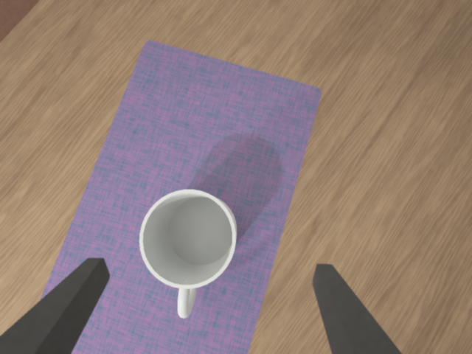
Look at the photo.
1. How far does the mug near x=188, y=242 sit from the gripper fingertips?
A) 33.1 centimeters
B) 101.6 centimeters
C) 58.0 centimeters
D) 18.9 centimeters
D) 18.9 centimeters
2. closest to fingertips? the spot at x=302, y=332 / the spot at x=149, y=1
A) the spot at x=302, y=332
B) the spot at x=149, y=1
A) the spot at x=302, y=332
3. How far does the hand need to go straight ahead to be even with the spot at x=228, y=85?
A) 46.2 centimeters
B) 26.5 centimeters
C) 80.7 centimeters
B) 26.5 centimeters
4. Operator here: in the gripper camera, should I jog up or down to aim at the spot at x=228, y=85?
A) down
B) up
B) up
